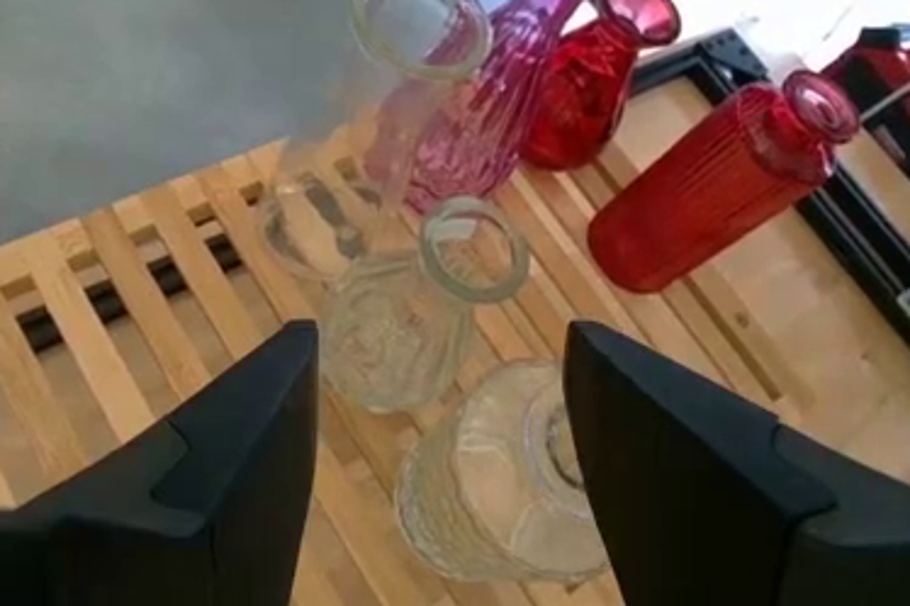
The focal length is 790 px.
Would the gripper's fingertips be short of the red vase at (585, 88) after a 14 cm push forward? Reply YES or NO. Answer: YES
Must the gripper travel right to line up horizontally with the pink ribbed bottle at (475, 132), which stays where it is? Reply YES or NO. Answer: YES
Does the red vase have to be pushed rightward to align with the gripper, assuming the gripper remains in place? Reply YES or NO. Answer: NO
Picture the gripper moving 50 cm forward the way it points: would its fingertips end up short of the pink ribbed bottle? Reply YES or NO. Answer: NO
